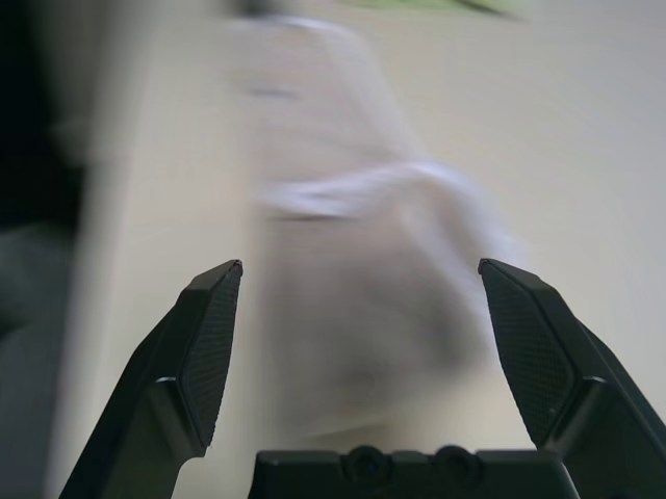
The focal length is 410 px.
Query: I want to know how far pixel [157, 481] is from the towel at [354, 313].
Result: Looks like 154 mm.
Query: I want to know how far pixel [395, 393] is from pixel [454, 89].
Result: Looks like 278 mm.
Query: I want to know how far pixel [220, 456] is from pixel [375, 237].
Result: Looks like 145 mm.
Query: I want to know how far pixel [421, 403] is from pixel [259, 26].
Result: Looks like 373 mm.
